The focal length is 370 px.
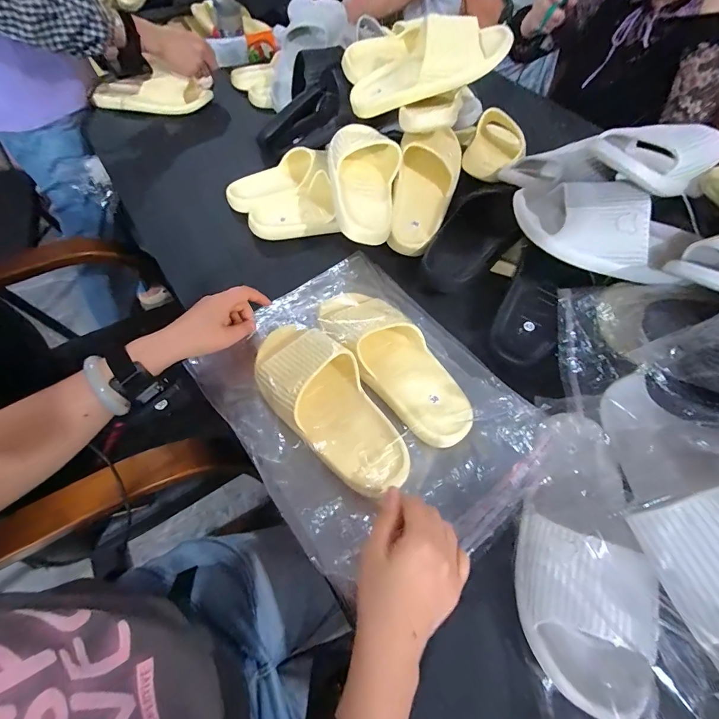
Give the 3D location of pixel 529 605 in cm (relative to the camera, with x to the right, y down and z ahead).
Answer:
(15.3, 22.1, 33.3)

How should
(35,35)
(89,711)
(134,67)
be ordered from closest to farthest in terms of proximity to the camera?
(89,711) → (35,35) → (134,67)

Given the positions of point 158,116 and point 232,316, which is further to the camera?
point 158,116

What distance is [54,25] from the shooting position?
23.67 inches

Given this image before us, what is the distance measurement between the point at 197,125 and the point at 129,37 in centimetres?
16.7

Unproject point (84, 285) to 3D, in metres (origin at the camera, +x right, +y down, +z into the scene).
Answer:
(-1.092, -0.293, 1.473)

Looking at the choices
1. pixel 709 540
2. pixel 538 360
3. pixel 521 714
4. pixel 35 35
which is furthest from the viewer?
pixel 35 35

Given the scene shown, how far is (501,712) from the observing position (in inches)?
12.79

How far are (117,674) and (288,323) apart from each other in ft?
1.252

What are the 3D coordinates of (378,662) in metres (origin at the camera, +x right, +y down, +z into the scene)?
(0.013, 0.218, 0.266)

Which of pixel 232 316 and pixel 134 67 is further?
pixel 134 67

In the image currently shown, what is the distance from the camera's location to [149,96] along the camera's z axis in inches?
31.02

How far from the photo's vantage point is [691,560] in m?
0.270

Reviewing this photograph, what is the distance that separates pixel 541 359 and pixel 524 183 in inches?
9.65

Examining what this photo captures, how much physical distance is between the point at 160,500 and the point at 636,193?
0.912m

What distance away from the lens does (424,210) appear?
1.962ft

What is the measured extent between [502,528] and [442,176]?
54.9 centimetres

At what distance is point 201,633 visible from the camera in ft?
1.251

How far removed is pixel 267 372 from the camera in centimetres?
44.4

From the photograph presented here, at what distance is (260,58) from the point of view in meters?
0.976

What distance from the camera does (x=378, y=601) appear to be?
0.934 feet

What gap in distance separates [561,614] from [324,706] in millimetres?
209

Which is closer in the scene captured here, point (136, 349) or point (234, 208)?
point (136, 349)
